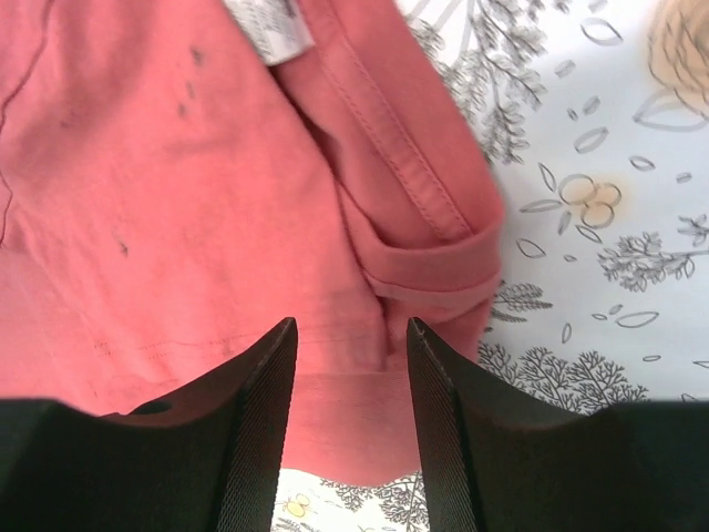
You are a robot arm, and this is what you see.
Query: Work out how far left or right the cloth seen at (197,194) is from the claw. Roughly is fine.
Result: left by 6 centimetres
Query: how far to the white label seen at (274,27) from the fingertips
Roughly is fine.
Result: 10 centimetres
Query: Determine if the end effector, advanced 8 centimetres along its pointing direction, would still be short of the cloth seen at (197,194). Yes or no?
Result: no
